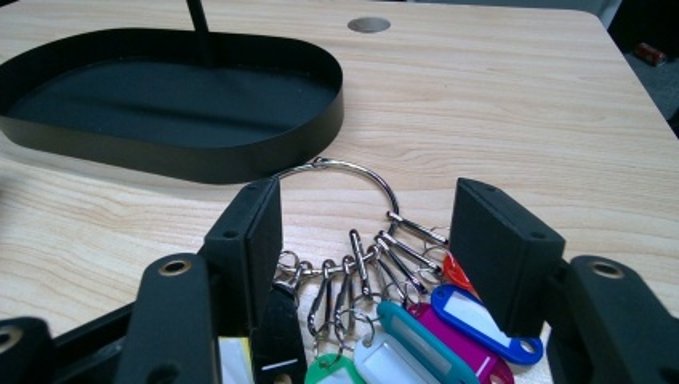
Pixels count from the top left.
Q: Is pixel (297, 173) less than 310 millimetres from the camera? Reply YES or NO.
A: YES
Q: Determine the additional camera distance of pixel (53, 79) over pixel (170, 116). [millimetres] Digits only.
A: 54
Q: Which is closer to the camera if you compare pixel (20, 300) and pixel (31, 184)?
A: pixel (20, 300)
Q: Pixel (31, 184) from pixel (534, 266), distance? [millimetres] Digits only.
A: 291
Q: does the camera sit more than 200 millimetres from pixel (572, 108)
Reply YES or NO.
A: YES
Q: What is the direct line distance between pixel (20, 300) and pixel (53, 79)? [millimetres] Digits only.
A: 258
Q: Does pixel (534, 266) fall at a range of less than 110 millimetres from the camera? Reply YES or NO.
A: YES
